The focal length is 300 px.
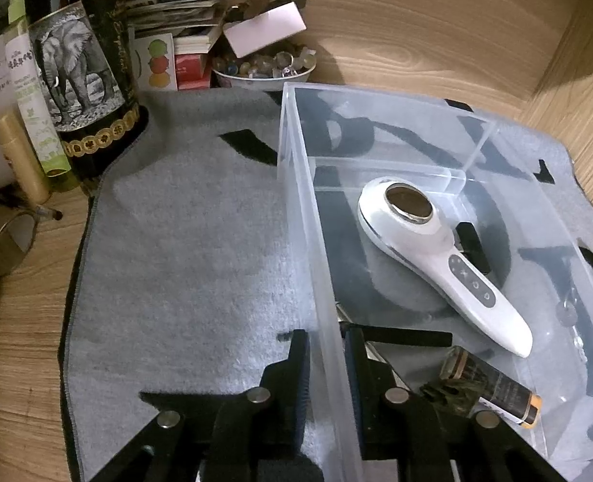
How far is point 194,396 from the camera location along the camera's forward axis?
12.6 centimetres

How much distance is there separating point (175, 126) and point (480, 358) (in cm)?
29.5

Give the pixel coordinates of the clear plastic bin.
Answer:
[578, 265]

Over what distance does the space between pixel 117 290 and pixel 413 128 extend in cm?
22.1

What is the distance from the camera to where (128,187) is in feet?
0.62

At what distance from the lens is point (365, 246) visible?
0.621 ft

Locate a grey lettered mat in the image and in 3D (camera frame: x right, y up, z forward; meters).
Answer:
(185, 252), at (-0.069, -0.006, 0.174)

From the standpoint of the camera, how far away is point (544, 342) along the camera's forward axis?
0.14 m

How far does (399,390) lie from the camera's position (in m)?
0.07

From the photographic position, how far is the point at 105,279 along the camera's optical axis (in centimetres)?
15.8

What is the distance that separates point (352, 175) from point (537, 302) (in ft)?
0.54

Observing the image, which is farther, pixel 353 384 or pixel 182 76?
pixel 182 76

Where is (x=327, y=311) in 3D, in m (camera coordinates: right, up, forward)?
(0.009, -0.022, 0.089)

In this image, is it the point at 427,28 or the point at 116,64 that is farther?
the point at 427,28

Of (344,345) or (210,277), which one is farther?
(210,277)

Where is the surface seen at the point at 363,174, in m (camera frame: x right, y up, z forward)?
(0.049, 0.050, 0.214)

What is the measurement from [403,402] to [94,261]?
193 millimetres

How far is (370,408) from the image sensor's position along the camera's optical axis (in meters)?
0.07

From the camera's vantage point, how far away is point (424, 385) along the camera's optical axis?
0.437 feet

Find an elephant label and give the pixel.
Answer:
(74,79)
